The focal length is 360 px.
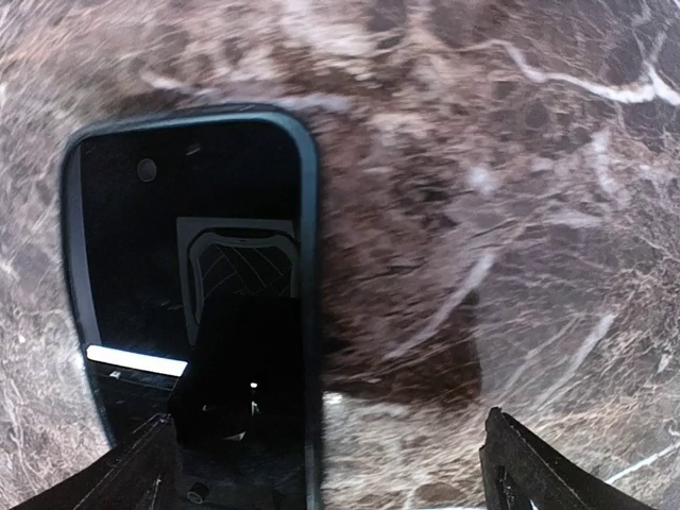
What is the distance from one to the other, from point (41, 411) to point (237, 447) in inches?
3.80

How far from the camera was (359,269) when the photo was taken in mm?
95

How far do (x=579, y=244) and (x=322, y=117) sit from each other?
0.271ft

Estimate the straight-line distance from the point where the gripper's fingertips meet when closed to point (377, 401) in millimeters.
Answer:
19

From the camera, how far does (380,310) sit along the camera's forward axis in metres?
0.097

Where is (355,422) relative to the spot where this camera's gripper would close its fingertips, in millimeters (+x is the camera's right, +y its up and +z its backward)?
(7, 0, -11)

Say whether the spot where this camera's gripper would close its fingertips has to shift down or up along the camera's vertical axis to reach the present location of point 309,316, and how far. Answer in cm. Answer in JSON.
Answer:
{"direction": "up", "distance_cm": 3.6}

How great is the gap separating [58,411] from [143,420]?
4.8 cm

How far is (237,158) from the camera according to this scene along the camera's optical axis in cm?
9.0

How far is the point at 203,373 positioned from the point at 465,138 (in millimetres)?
98

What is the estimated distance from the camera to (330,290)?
97 mm

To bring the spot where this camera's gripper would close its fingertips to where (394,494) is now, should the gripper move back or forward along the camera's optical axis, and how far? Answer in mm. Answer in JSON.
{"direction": "forward", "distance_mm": 18}

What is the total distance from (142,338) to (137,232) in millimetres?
33

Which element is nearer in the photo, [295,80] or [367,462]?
[295,80]

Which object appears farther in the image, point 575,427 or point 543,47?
point 575,427

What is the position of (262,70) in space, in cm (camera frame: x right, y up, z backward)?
(-1.8, 4.8, -8.6)

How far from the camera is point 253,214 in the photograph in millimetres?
92

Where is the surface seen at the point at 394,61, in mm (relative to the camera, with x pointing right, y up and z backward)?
(17, 50, -84)

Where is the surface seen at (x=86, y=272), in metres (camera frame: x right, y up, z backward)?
(-0.078, -0.005, -0.099)

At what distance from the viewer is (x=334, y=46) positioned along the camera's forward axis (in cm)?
8.4

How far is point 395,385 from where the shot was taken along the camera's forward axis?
0.102 meters

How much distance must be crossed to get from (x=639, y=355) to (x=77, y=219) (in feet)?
0.655

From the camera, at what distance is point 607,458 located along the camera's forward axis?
107mm

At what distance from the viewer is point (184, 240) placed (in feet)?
0.310

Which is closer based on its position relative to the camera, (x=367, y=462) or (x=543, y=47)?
(x=543, y=47)
